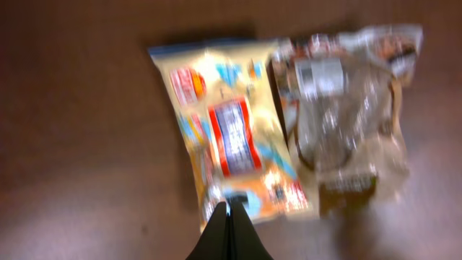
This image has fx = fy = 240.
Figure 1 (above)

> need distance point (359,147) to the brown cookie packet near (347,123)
Looks like 1.3 inches.
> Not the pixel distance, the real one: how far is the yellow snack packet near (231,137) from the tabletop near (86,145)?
Around 6.9 inches, point to point.
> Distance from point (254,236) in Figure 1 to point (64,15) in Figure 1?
Straight line: 12.1 inches.
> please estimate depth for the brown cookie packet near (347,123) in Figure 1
The camera is 10.8 inches from the brown cookie packet near (347,123) in Figure 1.
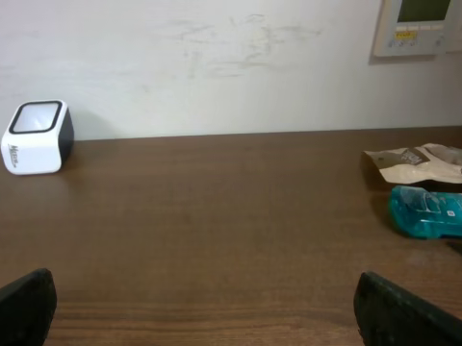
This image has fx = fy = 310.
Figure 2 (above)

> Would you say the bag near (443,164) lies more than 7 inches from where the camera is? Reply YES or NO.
YES
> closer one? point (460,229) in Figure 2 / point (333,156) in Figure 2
Closer: point (460,229) in Figure 2
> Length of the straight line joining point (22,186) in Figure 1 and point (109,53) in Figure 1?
Just about 7.6 inches.
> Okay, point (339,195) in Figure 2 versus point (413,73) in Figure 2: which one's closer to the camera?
I'd say point (339,195) in Figure 2.
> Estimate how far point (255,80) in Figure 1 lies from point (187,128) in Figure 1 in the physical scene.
Somewhere around 3.6 inches.
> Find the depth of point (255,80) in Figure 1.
The camera is 9.7 inches from point (255,80) in Figure 1.
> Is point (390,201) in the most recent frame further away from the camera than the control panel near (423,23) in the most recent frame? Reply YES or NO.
NO
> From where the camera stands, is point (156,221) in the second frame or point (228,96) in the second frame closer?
Point (156,221) in the second frame is nearer.
